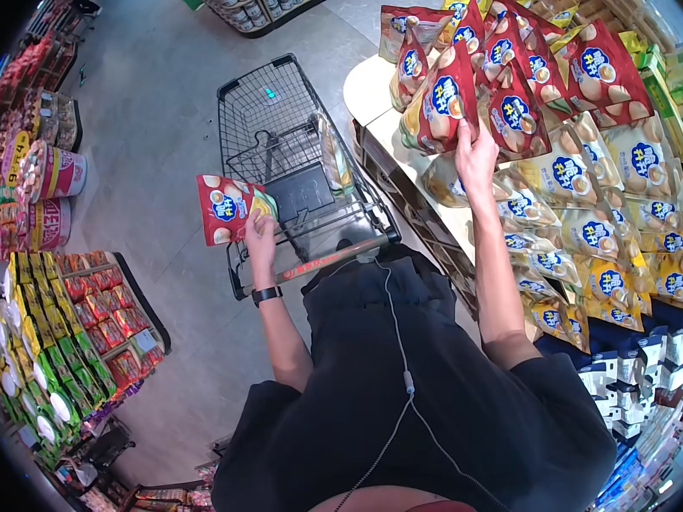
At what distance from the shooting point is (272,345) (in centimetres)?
46.5

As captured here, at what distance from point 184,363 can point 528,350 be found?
2381mm

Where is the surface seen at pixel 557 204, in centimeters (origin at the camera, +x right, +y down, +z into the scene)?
(56.4, -13.4, 50.4)

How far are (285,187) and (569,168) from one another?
829 millimetres

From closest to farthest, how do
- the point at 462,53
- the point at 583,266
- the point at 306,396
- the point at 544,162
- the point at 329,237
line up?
the point at 306,396 → the point at 462,53 → the point at 544,162 → the point at 583,266 → the point at 329,237

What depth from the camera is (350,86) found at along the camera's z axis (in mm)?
717

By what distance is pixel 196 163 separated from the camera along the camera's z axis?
1556mm

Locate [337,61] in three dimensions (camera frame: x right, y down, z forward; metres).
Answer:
(-0.053, -1.317, 1.425)

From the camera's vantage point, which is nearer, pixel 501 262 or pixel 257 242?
pixel 501 262

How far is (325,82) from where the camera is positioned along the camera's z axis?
139.3cm

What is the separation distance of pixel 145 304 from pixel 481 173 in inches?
97.09

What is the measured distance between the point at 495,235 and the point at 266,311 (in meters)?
0.42

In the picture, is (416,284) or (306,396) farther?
(416,284)

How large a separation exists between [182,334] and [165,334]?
201 millimetres

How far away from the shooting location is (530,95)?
0.33 m

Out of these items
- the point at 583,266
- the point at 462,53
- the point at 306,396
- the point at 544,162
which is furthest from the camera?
the point at 583,266

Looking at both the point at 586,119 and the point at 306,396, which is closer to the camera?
the point at 306,396

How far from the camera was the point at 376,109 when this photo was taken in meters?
0.73

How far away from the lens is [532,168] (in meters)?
0.49

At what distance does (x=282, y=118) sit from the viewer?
40.90 inches

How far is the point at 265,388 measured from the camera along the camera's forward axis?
1.197 feet

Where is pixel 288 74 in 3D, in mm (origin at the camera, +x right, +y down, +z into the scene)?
(-224, -725, 855)

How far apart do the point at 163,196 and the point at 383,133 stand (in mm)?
1757
